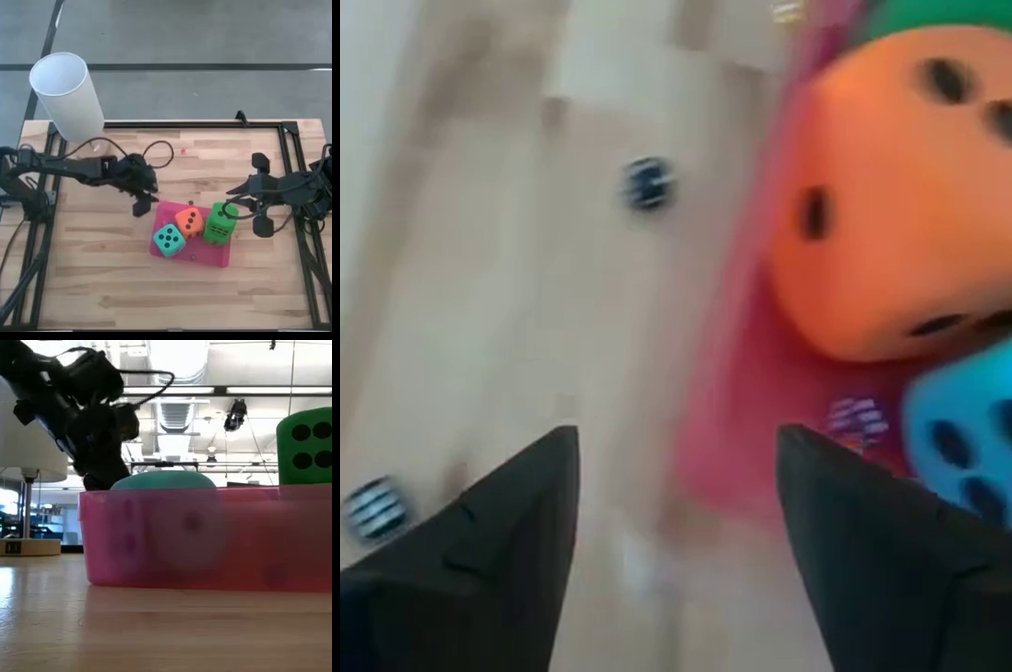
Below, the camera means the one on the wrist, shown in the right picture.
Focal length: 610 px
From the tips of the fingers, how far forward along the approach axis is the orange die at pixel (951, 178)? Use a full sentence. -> The approach depth from the fingertips to the orange die at pixel (951, 178) is about 2.4 inches.
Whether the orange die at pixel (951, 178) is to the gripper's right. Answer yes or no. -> yes
